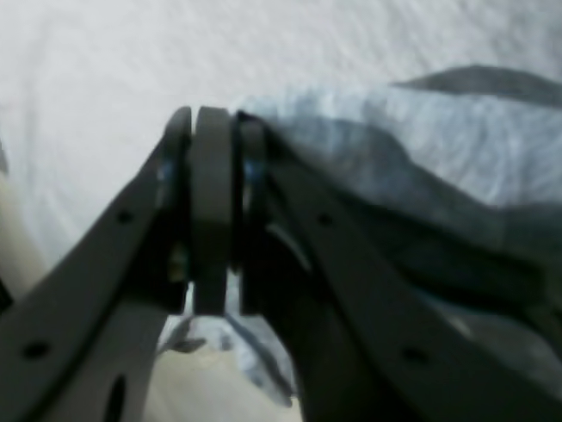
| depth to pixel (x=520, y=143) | 11.5 cm. |
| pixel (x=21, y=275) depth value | 77.5 cm. |
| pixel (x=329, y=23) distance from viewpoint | 15.7 cm. |
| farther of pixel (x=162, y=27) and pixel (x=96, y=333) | Pixel (x=162, y=27). |
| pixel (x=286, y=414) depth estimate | 28.2 cm. |
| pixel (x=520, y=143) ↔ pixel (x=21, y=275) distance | 84.1 cm. |
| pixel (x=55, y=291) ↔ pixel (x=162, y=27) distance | 18.5 cm. |
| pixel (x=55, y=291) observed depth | 6.5 cm. |
